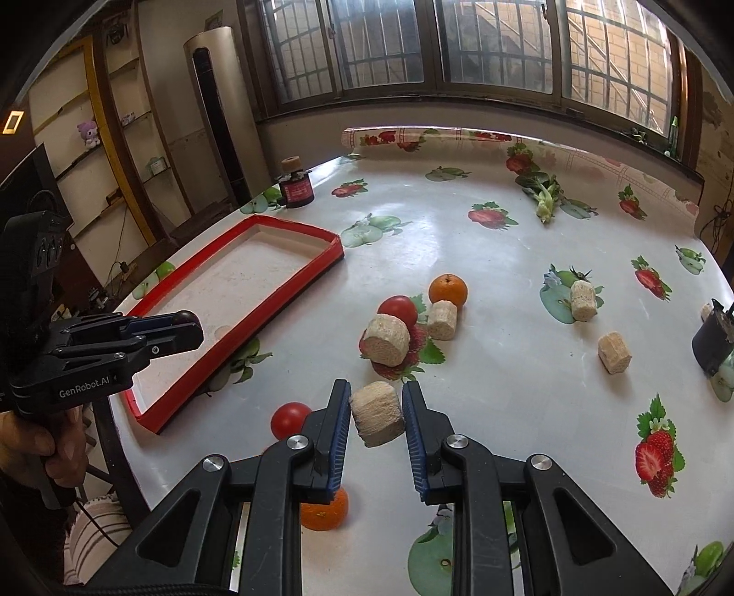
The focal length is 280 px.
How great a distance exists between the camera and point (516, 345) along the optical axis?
22.3 centimetres

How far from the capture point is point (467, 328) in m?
0.243

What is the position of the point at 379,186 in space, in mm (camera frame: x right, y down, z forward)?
(9, -244, 493)

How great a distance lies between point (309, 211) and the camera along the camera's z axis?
46.0 centimetres

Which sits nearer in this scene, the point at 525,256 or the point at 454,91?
the point at 525,256

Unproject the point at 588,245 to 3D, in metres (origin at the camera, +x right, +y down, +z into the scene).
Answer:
(0.305, -0.101, 0.308)

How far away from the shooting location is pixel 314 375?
0.231 metres

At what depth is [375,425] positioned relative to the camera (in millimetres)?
105

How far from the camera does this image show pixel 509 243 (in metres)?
0.323

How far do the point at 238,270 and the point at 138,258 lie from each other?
2.004m

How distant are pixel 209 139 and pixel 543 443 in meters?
2.267

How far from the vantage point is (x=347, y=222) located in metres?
0.405

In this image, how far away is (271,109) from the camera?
1.639m

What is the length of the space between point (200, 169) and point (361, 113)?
1348 mm

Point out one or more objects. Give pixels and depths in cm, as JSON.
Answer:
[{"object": "tray", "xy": [294, 287], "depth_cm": 28.6}, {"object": "beige cork-like cylinder", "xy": [377, 413], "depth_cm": 10.7}]

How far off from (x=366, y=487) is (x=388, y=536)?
1.52 inches

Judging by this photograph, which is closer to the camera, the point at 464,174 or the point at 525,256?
the point at 525,256

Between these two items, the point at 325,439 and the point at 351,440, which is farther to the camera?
the point at 351,440
